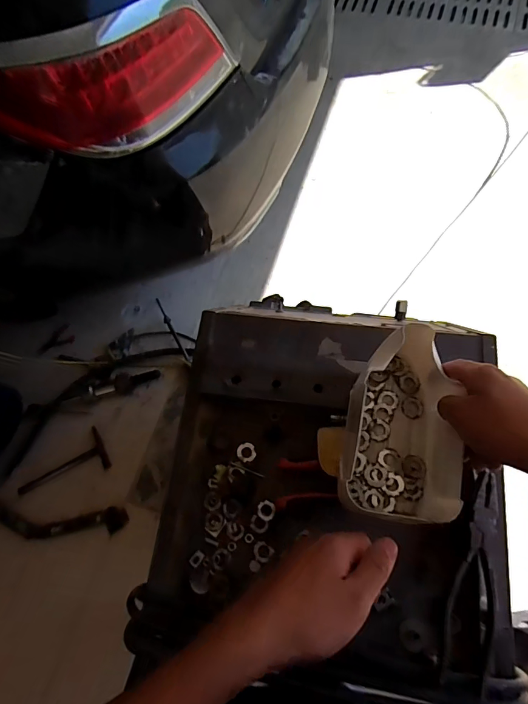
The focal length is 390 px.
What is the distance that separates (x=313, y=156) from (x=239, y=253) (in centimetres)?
63.9

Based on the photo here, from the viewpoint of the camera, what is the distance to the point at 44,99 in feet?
2.316

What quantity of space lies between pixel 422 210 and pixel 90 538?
1.861m

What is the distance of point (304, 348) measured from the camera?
0.509m

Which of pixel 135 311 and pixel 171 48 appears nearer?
pixel 171 48

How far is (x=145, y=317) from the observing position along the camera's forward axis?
1629 mm

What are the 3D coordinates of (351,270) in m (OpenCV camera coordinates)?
(0.369, -0.343, 1.645)

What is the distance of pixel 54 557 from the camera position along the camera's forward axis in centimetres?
131.0

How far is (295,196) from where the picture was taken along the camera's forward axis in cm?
174.5

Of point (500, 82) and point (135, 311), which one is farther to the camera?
point (500, 82)

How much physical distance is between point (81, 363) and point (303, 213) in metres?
1.132

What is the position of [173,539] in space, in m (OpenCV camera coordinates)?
(-0.102, 0.212, 0.438)

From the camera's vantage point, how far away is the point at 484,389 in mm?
299

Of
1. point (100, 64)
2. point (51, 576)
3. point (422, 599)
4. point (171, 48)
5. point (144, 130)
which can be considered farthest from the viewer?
point (51, 576)

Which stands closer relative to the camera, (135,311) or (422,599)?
(422,599)

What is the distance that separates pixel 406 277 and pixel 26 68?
1.391 metres

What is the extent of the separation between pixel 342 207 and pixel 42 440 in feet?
5.035

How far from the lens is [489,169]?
1.764 m

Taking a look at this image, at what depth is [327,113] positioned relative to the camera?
194.8cm

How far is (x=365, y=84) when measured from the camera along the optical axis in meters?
1.994

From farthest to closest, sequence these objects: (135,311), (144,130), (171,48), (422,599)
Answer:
(135,311) > (144,130) > (171,48) > (422,599)

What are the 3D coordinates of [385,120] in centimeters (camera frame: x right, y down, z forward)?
(60.7, -115.6, 194.1)
